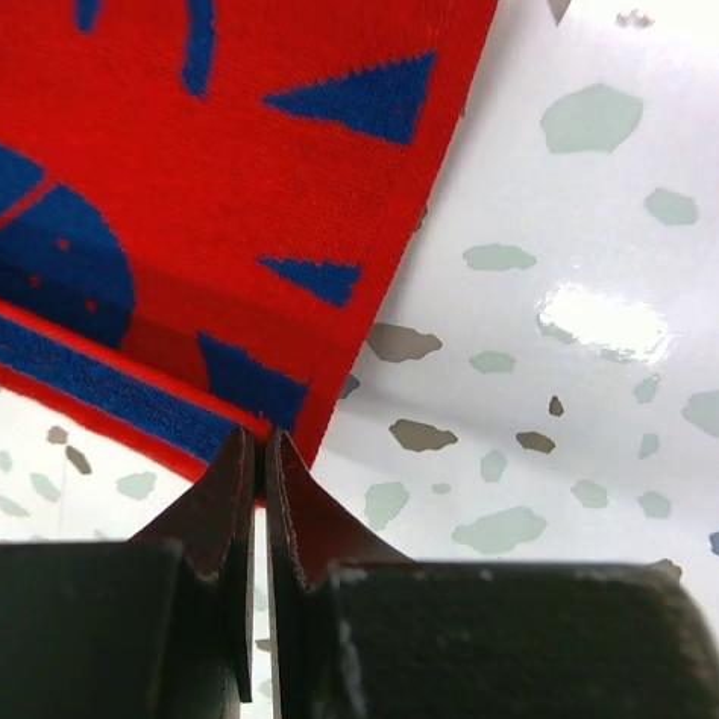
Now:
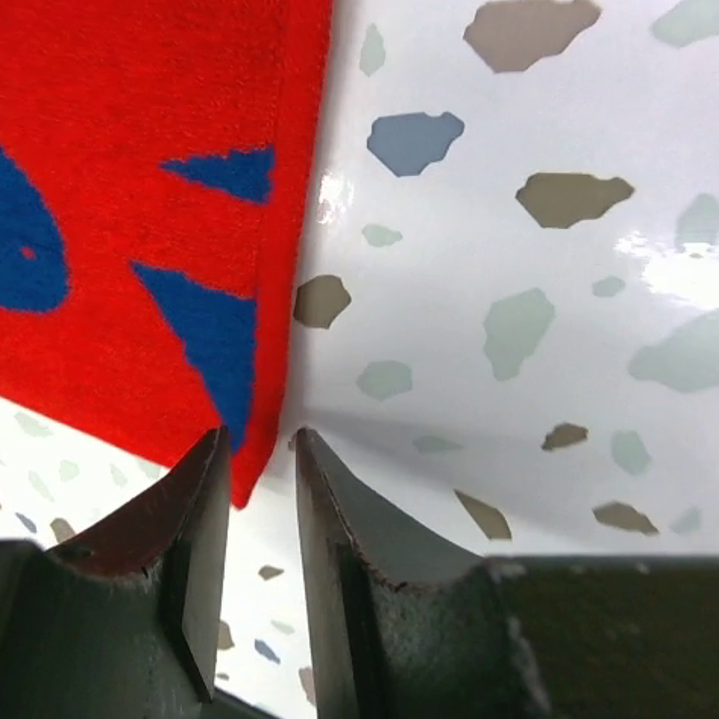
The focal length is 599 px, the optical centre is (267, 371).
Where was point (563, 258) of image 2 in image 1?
[415, 468]
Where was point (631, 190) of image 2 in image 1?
[456, 439]
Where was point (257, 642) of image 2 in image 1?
hidden
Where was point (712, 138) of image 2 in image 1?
[500, 422]
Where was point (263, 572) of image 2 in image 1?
hidden
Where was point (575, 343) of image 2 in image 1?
[421, 516]
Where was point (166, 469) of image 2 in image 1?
hidden
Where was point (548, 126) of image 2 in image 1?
[410, 395]
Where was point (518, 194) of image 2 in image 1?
[390, 428]
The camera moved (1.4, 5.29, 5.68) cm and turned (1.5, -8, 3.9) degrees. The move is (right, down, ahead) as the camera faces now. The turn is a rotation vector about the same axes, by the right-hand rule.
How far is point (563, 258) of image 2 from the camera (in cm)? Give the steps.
In image 1: (415, 468)
Lens distortion: small
Corrected for the turn = (415, 468) rotated by (-1.5, 8, -3.9) degrees = (516, 475)
Shift in y = 475 − 258 = 217 px
Pixels from centre = 475 − 371 = 104 px
Depth = (focal length × move down − pixels from centre × move ahead) / shift = (599 × 5.29 − 104 × 5.68) / 217 = (3168.71 − 590.72) / 217 = 2577.99 / 217 = 11.9 cm
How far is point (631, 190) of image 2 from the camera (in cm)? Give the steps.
In image 1: (456, 439)
Lens distortion: small
Corrected for the turn = (456, 439) rotated by (-1.5, 8, -3.9) degrees = (559, 443)
Shift in y = 443 − 190 = 253 px
Pixels from centre = 443 − 371 = 72 px
Depth = (focal length × move down − pixels from centre × move ahead) / shift = (599 × 5.29 − 72 × 5.68) / 253 = (3168.71 − 408.96) / 253 = 2759.75 / 253 = 10.9 cm
